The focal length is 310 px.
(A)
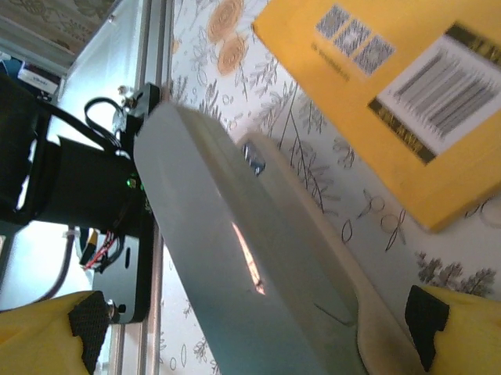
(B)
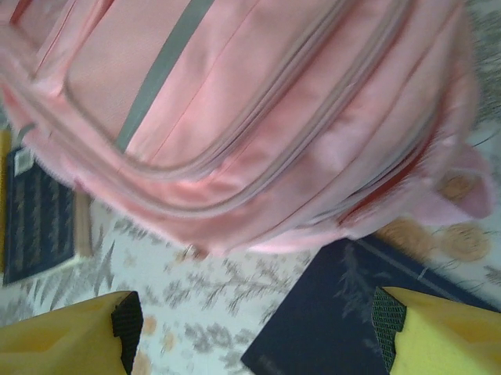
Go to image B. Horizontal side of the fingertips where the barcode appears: left
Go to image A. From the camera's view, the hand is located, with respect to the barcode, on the left.
